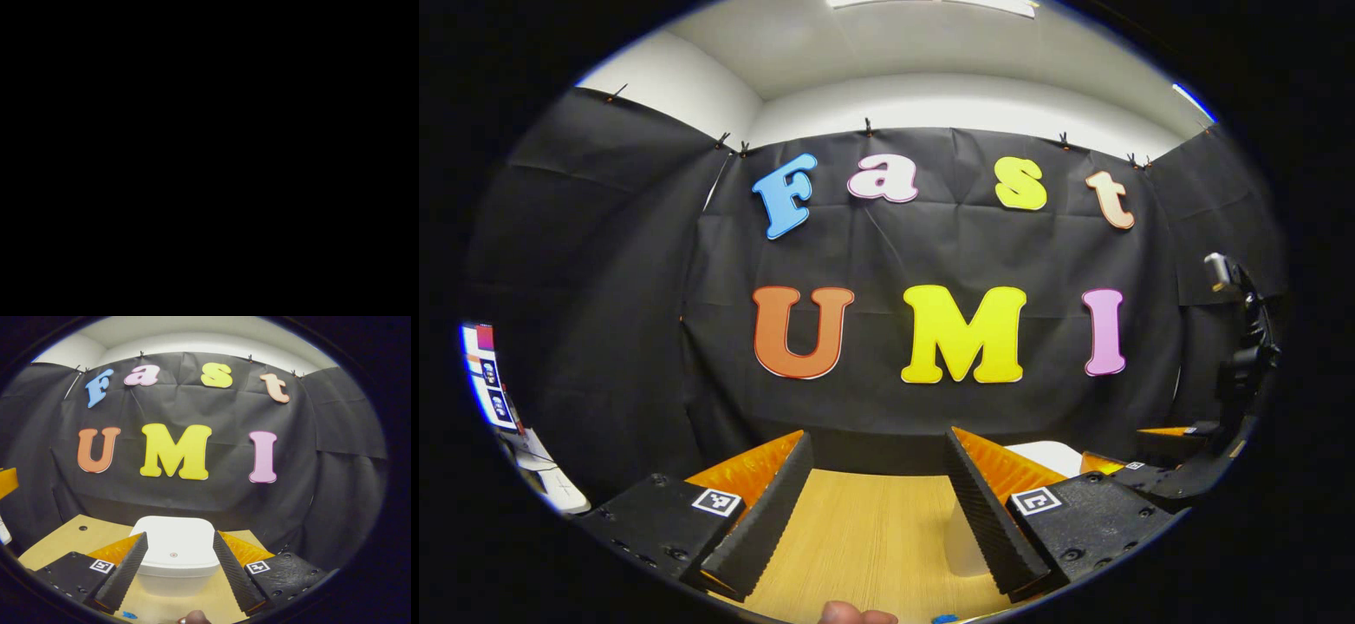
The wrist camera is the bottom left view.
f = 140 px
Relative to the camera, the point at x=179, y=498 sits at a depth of 66 cm.
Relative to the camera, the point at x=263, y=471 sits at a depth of 67 cm.
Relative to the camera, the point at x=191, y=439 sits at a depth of 65 cm.
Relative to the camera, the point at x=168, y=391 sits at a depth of 63 cm.
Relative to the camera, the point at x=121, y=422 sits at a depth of 60 cm.
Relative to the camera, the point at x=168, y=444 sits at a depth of 64 cm.
